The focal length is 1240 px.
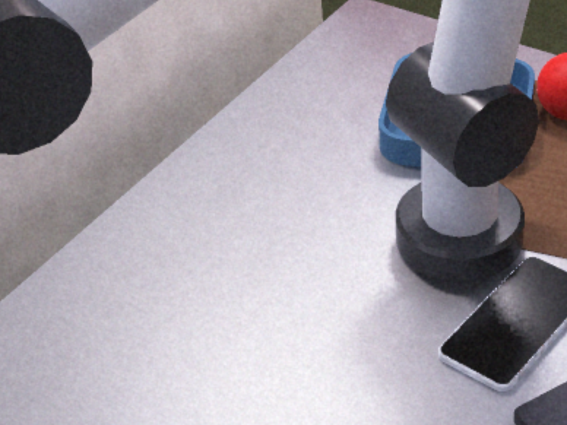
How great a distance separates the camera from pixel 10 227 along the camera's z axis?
3.900 feet

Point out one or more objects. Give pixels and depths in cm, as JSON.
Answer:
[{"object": "phone", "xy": [516, 323], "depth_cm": 103.5}]

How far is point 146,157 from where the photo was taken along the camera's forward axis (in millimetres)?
1331

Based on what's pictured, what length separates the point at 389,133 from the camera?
3.959 ft

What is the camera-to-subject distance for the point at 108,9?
29.01 inches
